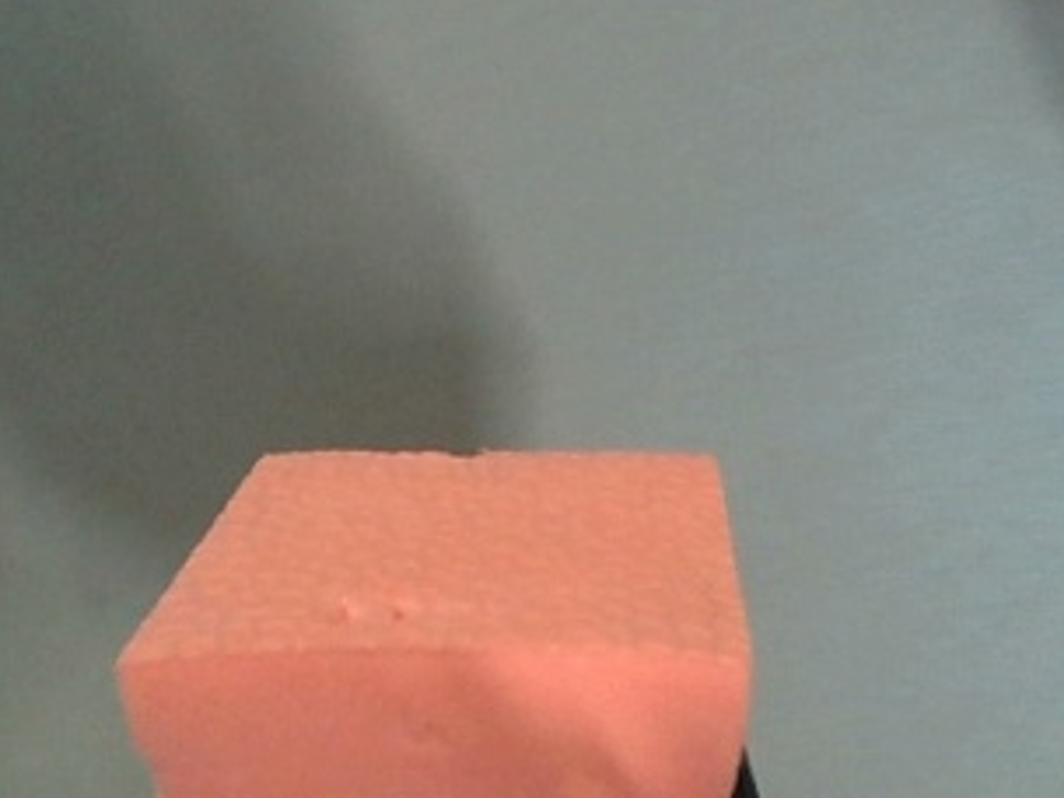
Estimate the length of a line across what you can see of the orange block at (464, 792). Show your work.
Real size ~ 5.4 cm
Edges: (159, 792), (729, 792)
Apparent size = 729 - 159 = 570 px
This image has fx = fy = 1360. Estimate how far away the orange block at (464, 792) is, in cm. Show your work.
Distance = focal length * real size / apparent size = 1360 * 5.4 / 570 = 12.9 cm
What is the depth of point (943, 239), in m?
0.241
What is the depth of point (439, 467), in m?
0.176
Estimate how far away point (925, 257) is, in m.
0.241
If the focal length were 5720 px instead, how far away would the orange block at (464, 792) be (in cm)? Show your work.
Distance = focal length * real size / apparent size = 5720 * 5.4 / 570 = 54.2 cm
